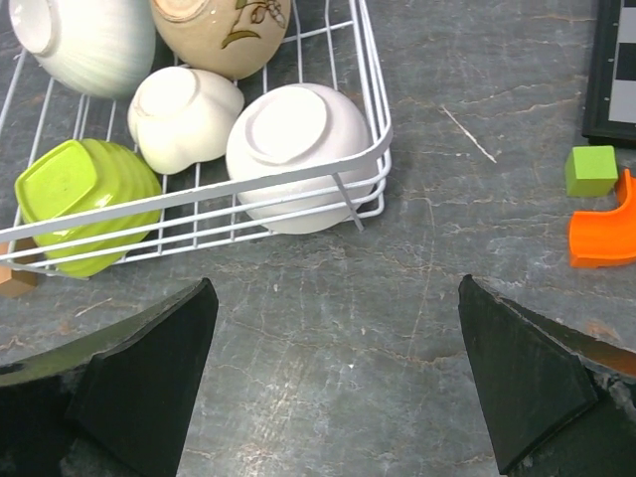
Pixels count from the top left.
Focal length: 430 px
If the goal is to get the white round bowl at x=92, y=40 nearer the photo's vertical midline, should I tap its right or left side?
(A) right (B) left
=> (B)
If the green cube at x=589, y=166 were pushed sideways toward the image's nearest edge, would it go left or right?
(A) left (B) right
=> (B)
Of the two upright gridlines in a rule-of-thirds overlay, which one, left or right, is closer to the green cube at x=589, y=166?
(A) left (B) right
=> (B)
